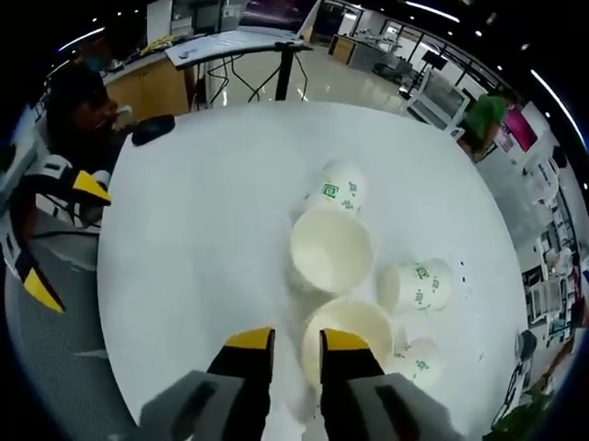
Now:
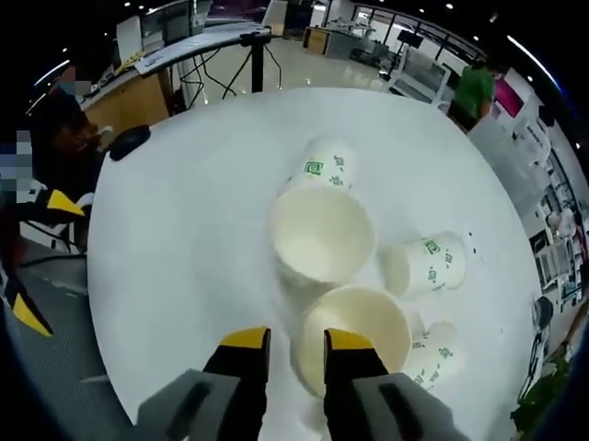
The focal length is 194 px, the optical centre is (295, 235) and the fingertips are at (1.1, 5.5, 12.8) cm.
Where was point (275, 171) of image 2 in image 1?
[293, 182]
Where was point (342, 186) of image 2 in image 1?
[352, 209]
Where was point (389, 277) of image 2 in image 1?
[382, 294]
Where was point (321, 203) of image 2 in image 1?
[333, 226]
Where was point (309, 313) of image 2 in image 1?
[311, 319]
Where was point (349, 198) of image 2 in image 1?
[357, 225]
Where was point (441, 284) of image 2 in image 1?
[426, 305]
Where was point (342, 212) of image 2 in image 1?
[350, 235]
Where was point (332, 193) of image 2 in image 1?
[344, 218]
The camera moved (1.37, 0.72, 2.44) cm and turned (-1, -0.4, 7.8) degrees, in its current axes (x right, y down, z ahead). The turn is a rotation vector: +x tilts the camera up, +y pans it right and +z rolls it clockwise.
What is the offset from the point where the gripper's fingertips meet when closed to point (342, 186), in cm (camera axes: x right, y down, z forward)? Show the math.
Match in image 1: (352, 209)
Lens distortion: small
With the camera's turn undone = (352, 209) rotated by (1, 0.4, -7.8) degrees = (349, 198)
Parallax in y = 198 − 186 = 12 px
Pixels from centre = 198 − 235 = -37 px
Depth = (focal length × move down − pixels from centre × move ahead) / parallax = (194 × 0.72 − (-37) × 2.44) / 12 = (139.68 − (-90.28)) / 12 = 229.96 / 12 = 19.2 cm
Right of the camera ≈ 4.9 cm
Down from the camera ≈ -5.1 cm
Offset = (right, down, depth) − fingertips = (4.9, -5.1, 19.2) − (1.1, 5.5, 12.8) = (3.8, -10.6, 6.4) cm
Between the fingers? no
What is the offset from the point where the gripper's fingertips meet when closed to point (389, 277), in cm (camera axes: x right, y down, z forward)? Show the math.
Match in image 1: (382, 294)
Lens distortion: small
With the camera's turn undone = (382, 294) rotated by (1, 0.4, -7.8) degrees = (390, 278)
Parallax in x = 390 − 389 = 1 px, too small to triangulate
Depth by eye ≈ 19.2 cm
Right of the camera ≈ 10.4 cm
Down from the camera ≈ 4.7 cm
Offset = (right, down, depth) − fingertips = (10.4, 4.7, 19.2) − (1.1, 5.5, 12.8) = (9.3, -0.8, 6.4) cm
Between the fingers? no
